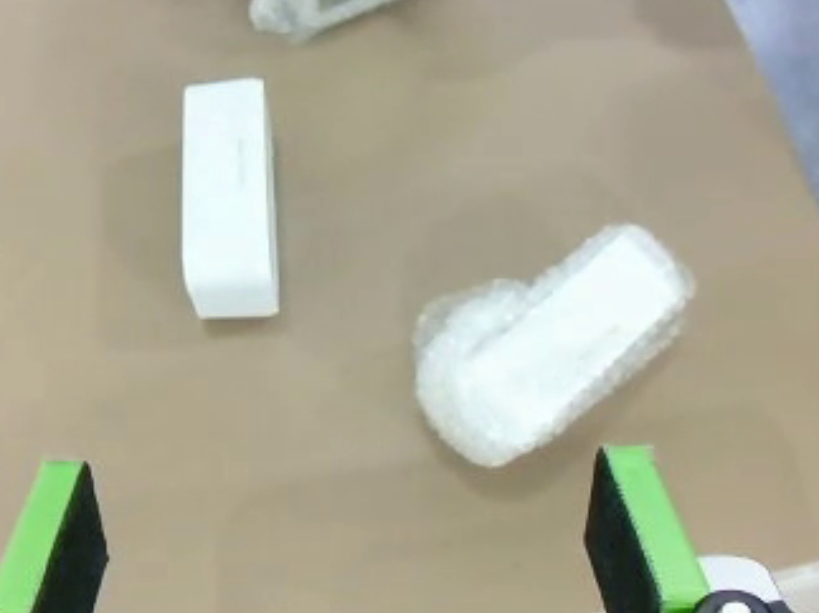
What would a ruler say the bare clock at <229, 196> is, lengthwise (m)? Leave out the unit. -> 0.138
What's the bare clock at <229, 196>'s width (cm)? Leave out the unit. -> 5.1
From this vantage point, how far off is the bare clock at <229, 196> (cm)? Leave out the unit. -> 50.5
